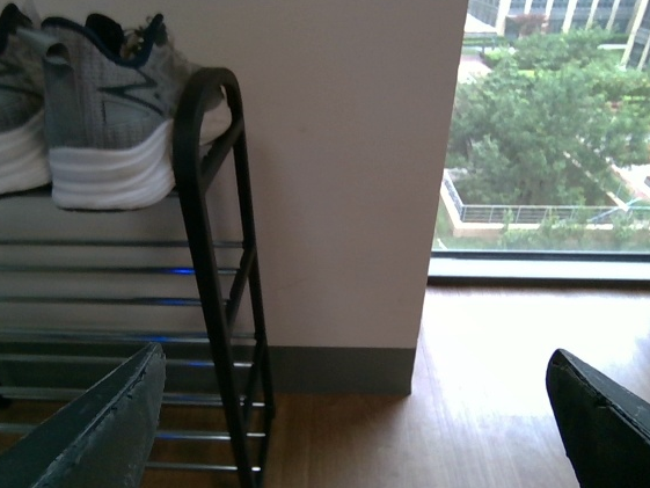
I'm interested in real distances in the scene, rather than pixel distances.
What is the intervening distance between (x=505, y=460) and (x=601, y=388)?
0.757 meters

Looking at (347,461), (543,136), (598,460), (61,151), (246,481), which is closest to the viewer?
(598,460)

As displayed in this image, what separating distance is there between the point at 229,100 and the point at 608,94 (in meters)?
0.811

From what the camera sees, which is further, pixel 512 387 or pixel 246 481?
pixel 512 387

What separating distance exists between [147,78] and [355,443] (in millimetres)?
647

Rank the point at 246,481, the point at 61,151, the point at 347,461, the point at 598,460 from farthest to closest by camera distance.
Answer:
the point at 347,461, the point at 246,481, the point at 61,151, the point at 598,460

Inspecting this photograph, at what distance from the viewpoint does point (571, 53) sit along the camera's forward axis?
34.45 inches

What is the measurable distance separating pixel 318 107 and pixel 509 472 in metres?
0.618

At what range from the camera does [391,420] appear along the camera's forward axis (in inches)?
31.19

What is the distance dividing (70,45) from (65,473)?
0.959ft

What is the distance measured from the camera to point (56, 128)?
0.297 metres

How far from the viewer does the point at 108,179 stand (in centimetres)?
30.1

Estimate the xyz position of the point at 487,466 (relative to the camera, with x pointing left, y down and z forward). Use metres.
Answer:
(-0.256, 0.351, 0.716)

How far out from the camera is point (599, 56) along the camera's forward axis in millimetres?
880

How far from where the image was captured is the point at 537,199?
3.383 ft

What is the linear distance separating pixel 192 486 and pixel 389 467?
30.0 centimetres

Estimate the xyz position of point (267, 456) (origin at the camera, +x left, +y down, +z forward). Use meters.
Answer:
(0.093, 0.342, 0.731)

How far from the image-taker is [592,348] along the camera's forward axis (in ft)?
3.172

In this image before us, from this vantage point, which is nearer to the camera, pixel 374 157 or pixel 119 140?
pixel 119 140

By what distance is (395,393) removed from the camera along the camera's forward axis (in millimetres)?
810

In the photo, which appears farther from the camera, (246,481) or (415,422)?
(415,422)

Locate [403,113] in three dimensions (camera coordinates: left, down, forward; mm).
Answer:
(-89, -148, 526)

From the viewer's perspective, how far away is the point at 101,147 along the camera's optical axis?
0.295 metres
